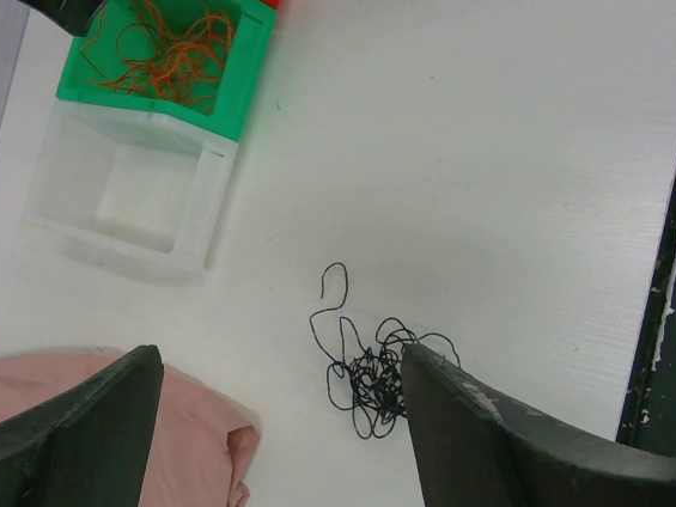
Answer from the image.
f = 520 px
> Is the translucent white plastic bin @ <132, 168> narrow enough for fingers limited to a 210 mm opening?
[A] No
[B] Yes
[B] Yes
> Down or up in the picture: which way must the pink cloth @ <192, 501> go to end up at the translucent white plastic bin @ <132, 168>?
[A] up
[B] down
[A] up
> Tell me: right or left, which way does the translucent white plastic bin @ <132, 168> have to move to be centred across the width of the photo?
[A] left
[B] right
[B] right
